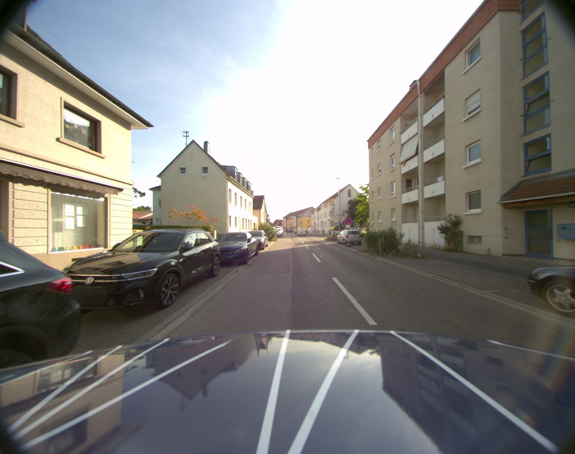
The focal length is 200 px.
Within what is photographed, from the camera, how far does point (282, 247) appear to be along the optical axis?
17.6 meters

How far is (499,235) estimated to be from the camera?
32.5 feet

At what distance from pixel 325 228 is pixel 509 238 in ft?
165

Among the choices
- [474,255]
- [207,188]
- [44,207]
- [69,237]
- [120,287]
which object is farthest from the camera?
[207,188]

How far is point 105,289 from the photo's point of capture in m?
3.30

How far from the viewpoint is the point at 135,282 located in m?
3.42

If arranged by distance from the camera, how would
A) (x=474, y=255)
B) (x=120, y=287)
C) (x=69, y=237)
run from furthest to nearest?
(x=474, y=255) > (x=69, y=237) > (x=120, y=287)

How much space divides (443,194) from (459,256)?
14.1ft

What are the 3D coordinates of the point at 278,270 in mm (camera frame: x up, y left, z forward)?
(-1646, 416, 8055)

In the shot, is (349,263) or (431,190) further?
(431,190)

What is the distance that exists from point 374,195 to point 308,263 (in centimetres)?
1894

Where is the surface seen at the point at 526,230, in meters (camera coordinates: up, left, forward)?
(-0.06, -11.45, 9.72)

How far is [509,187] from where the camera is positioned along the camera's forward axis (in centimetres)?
983

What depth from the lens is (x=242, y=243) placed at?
31.6ft

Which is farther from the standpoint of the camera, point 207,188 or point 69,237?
point 207,188

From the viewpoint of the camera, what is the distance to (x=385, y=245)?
11.9 m

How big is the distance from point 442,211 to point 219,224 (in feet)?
71.2

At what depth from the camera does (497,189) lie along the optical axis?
10.0m

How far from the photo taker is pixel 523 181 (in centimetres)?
970

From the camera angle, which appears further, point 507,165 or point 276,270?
point 507,165

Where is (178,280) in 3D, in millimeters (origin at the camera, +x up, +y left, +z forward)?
(-1128, 2410, 4418)

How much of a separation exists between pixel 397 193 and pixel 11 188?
23186mm

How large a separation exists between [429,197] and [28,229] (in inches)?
806
